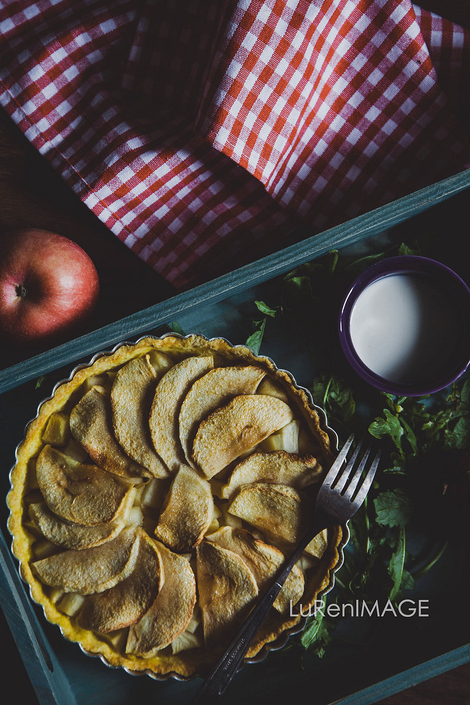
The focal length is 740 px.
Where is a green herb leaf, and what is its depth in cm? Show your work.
Position in the image: (396, 565)
Endpoints: (392, 599), (402, 528)
Size in the image = √((402 − 392)² + (599 − 528)²) = 72 px
True size ≈ 5.2 cm
Depth = focal length × true size ÷ size in the image = 740 × 5.2 ÷ 72 = 53.4 cm
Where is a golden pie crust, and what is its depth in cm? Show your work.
Position in the image: (215, 483)
Endpoints: (80, 644), (275, 365)
Size in the image = √((275 − 80)² + (644 − 365)²) = 340 px
True size ≈ 23.4 cm
Depth = focal length × true size ÷ size in the image = 740 × 23.4 ÷ 340 = 50.9 cm
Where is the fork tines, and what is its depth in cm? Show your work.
Position in the image: (352, 472)
Endpoints: (345, 497), (363, 439)
Size in the image = √((363 − 345)² + (497 − 439)²) = 61 px
True size ≈ 4.2 cm
Depth = focal length × true size ÷ size in the image = 740 × 4.2 ÷ 61 = 51.0 cm
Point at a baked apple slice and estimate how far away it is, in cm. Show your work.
Position in the image: (136, 412)
Endpoints: (131, 360), (153, 476)
Size in the image = √((153 − 131)² + (476 − 360)²) = 118 px
True size ≈ 8.1 cm
Depth = focal length × true size ÷ size in the image = 740 × 8.1 ÷ 118 = 50.8 cm
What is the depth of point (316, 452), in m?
0.517
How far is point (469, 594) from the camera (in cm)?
55.3
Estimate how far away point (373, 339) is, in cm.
53.4
